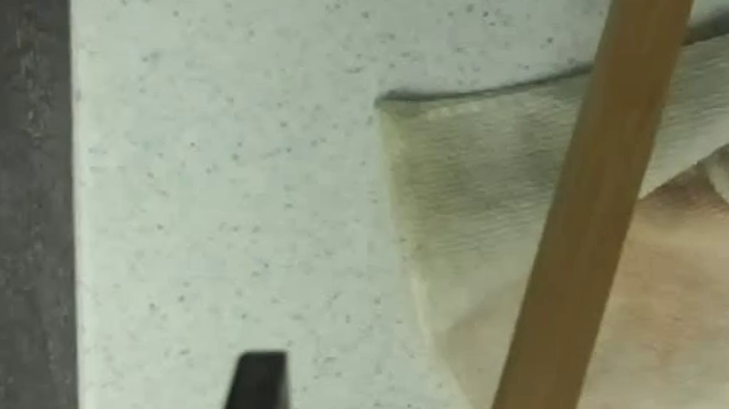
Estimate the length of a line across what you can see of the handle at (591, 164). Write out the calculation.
Physical size ~ 1.5 cm
Edges: (564, 156), (641, 179)
Size in the image = sqrt((641 - 564)**2 + (179 - 156)**2) = 80 px
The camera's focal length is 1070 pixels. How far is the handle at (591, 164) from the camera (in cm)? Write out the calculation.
Depth = focal length * physical size / size in the image = 1070 * 1.5 / 80 = 20.1 cm
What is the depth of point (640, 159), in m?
0.200
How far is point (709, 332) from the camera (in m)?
0.362
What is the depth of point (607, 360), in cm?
36.1
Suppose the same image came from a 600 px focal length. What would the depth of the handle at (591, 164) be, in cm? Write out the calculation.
Depth = focal length * physical size / size in the image = 600 * 1.5 / 80 = 11.2 cm
